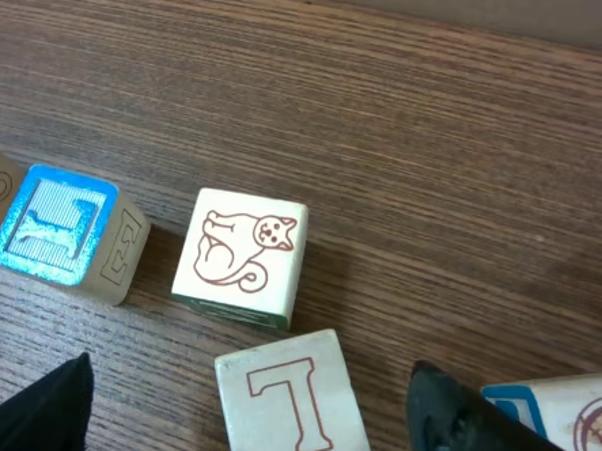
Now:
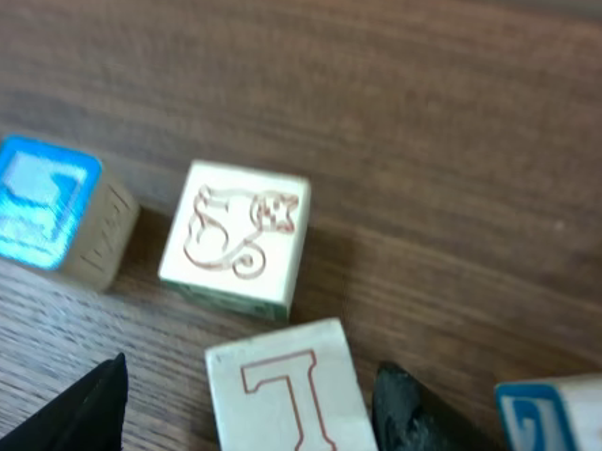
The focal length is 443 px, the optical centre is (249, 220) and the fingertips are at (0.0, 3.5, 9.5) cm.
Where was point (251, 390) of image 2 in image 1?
[256, 394]
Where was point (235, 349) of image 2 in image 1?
[242, 357]
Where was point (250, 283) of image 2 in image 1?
[254, 297]
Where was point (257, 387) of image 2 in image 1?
[261, 391]
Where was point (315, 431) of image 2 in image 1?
[314, 430]
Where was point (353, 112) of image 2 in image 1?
[348, 133]
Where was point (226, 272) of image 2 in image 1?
[232, 287]
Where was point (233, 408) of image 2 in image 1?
[240, 410]
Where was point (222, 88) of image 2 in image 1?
[225, 112]
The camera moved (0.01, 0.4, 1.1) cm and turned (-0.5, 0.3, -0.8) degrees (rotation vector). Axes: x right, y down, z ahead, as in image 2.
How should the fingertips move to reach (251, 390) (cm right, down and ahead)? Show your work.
Same point in image 1: (256, 394)
Lens distortion: small
With the camera's turn undone = (256, 394) rotated by (0.5, -0.3, 0.8) degrees = (251, 390)
Shift in x = 251 - 251 = 0 px, too small to triangulate
Depth by eye ≈ 8.9 cm
Right of the camera = (x - centre x) · depth / focal length = (251 - 249) · 8.9 / 443 = 0.0 cm
Down from the camera = (y - centre y) · depth / focal length = (390 - 220) · 8.9 / 443 = 3.4 cm
Offset = (right, down, depth) - fingertips = (0.0, 3.4, 8.9) - (0.0, 3.5, 9.5) = (0.0, -0.1, -0.6) cm
Would the fingertips close on that exact spot? yes
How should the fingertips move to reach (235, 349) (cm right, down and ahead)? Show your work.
Same point in image 1: (242, 357)
Lens distortion: small
With the camera's turn undone = (242, 357) rotated by (0.5, -0.3, 0.8) degrees = (238, 353)
Shift in y = 353 - 349 = 4 px, too small to triangulate
Depth by eye ≈ 9.2 cm
Right of the camera = (x - centre x) · depth / focal length = (235 - 249) · 9.2 / 443 = -0.3 cm
Down from the camera = (y - centre y) · depth / focal length = (349 - 220) · 9.2 / 443 = 2.7 cm
Offset = (right, down, depth) - fingertips = (-0.3, 2.7, 9.2) - (0.0, 3.5, 9.5) = (-0.3, -0.8, -0.3) cm
Would the fingertips close on that exact spot? yes
